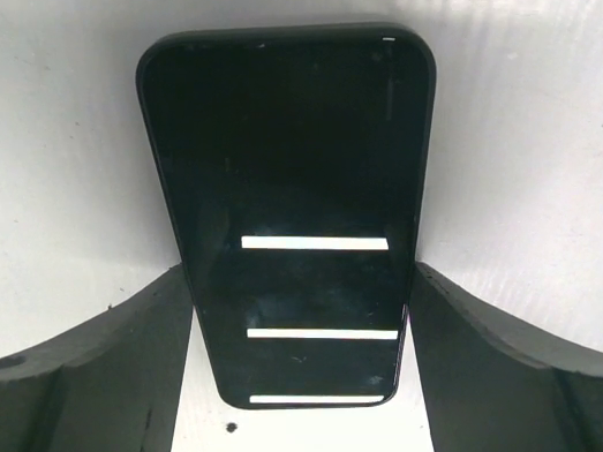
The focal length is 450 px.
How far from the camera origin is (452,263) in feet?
0.487

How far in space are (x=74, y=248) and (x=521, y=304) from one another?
0.510 ft

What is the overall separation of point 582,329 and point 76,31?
189 mm

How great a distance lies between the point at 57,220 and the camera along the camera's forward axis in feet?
0.474

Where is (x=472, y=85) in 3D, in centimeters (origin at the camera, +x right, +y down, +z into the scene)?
(4.4, -3.6, 11.5)

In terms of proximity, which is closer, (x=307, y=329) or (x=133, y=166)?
(x=133, y=166)

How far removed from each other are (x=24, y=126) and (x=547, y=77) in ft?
0.465

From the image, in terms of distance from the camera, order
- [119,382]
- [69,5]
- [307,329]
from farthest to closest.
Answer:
1. [307,329]
2. [69,5]
3. [119,382]

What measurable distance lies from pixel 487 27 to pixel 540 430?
0.292 ft

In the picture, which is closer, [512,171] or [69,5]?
[69,5]

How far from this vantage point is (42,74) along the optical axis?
11.8 cm

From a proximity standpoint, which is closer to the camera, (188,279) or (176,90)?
(176,90)

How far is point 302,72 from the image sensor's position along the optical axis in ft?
0.338

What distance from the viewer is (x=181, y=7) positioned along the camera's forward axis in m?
0.107

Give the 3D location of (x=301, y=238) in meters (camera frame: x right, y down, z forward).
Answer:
(0.000, 0.003, 0.129)

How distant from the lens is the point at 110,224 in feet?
0.474

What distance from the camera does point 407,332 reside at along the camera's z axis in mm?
166

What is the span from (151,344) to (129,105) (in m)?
0.064

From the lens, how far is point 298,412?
200 millimetres

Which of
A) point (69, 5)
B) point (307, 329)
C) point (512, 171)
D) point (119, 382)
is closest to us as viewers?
point (119, 382)

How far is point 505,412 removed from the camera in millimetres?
75

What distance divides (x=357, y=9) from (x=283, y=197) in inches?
1.98

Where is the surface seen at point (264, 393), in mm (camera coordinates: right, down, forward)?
(-14, 64, 173)
